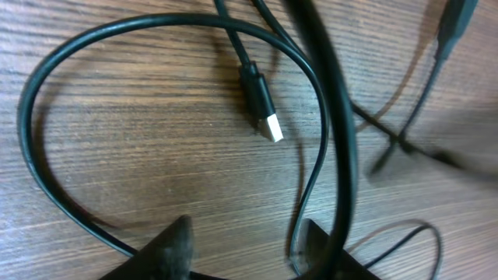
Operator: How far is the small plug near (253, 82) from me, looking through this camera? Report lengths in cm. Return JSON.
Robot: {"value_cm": 10.5}
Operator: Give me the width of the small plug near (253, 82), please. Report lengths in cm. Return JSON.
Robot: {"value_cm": 1.0}
